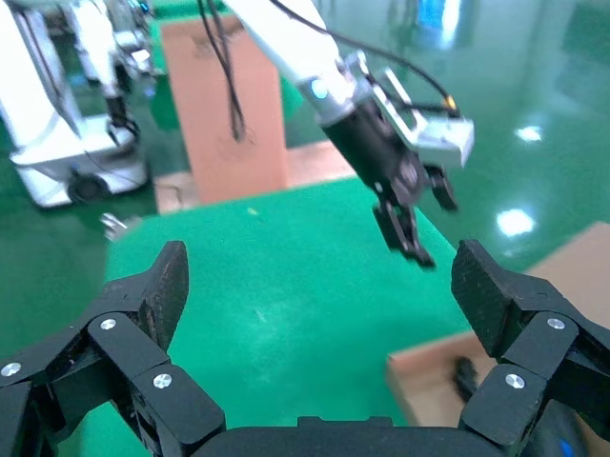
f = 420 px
Find the distance between pixel (396, 296) and pixel (113, 129). I need it in meters. Digits only. Answer: 1.45
Find the distance between pixel (172, 173) and pixel (24, 203). I need it in meters. Digits only. Answer: 0.62
Find the distance between pixel (51, 71) and pixel (65, 228). I need it in meters. Digits only. Answer: 0.60
Range to pixel (51, 71)? I need it in meters. Digits only. Answer: 1.55
Range to pixel (396, 296)? I need it in meters. Digits only. Answer: 0.58
What's the range from the camera to pixel (65, 228)? I need it in meters. Digits only. Answer: 1.56
What is the distance between the camera and pixel (32, 158)? I need it in meters. Digits only. Answer: 1.57
Find the depth of pixel (24, 203). I need it in meters. Digits only. Answer: 1.69
